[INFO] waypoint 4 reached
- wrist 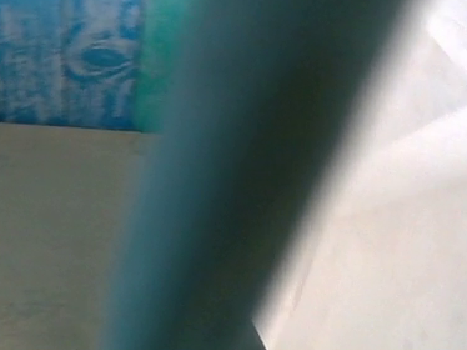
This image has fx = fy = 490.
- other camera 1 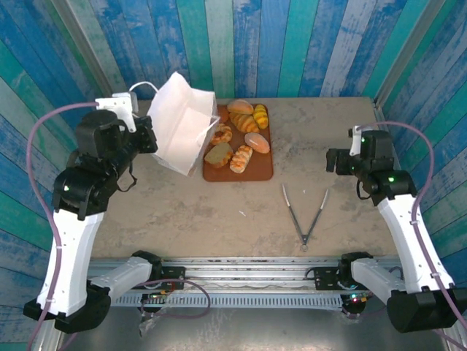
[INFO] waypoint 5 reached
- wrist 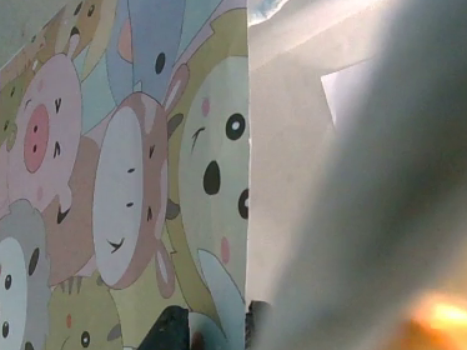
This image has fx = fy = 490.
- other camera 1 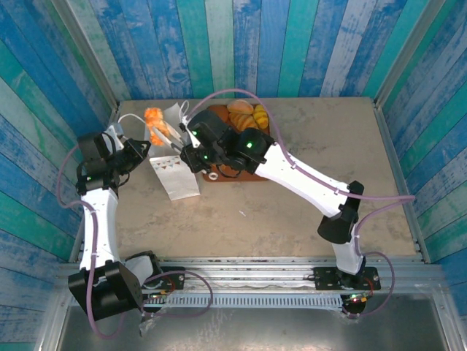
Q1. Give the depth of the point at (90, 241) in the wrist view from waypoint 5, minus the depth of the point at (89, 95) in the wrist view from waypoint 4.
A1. -55.1 cm

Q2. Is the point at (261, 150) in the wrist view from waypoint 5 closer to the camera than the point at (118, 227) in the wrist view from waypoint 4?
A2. Yes

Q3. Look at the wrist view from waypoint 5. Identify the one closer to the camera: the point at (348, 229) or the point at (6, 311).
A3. The point at (6, 311)

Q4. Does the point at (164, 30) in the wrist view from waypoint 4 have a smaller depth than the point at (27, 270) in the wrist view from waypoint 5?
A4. No

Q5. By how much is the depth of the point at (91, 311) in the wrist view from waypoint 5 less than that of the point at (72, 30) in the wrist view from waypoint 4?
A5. 48.0 cm

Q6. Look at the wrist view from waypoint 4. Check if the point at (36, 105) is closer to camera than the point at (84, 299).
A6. No

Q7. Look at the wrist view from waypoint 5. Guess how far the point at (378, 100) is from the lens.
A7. 21.5 cm

